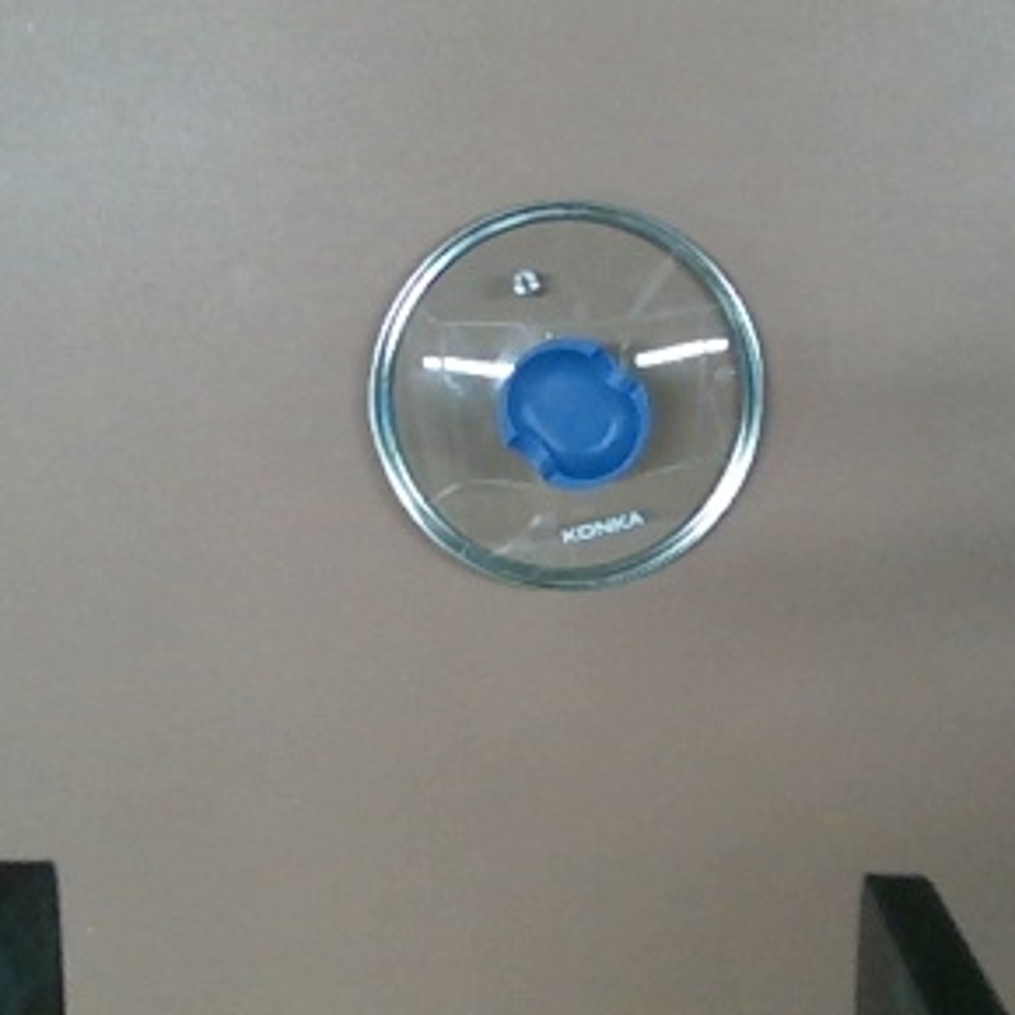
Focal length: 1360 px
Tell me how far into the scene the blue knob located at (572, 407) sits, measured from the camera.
55.2 centimetres
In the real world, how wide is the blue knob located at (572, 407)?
6.3 centimetres
